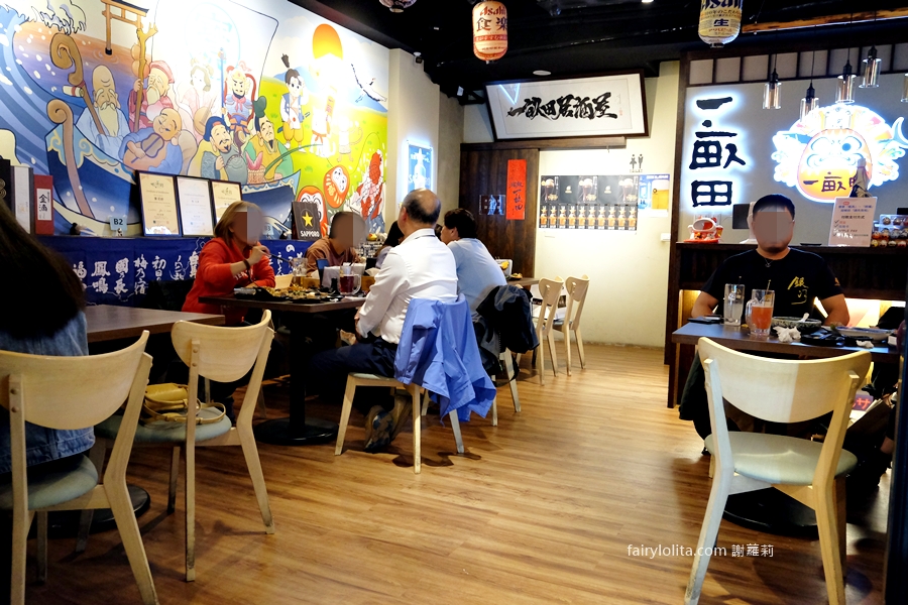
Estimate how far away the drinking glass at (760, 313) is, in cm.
251.8
